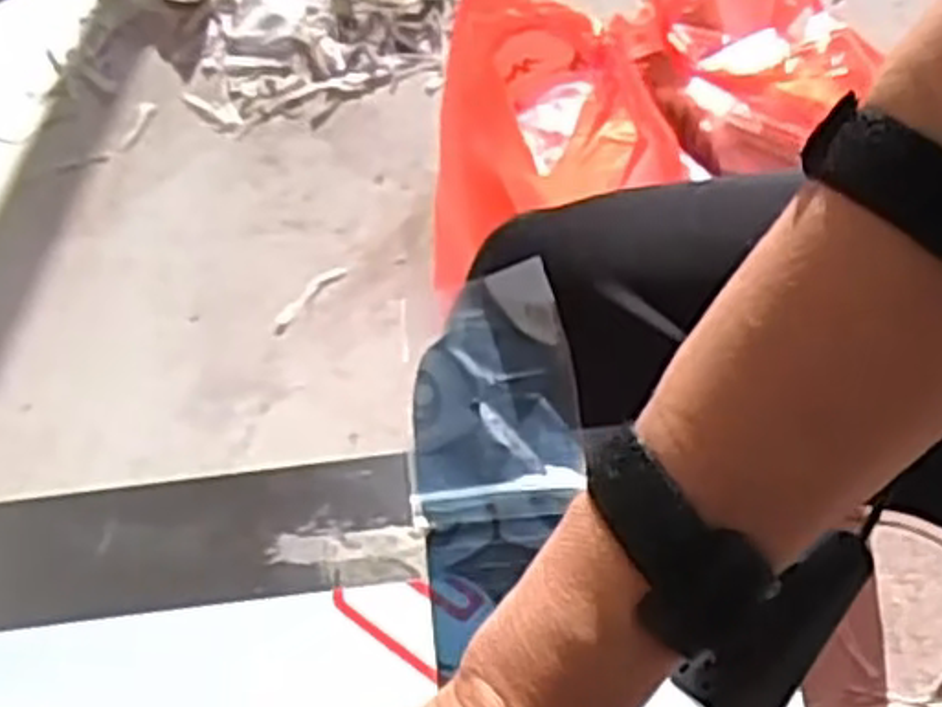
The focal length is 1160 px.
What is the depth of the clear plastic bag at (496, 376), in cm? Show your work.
Edges: (481, 277), (501, 519)
Physical span ≈ 9.6 cm
Span in pixels = sqrt((501 - 481)^2 + (519 - 277)^2) = 243 px
Depth = focal length * physical span / span in pixels = 1160 * 9.6 / 243 = 45.8 cm
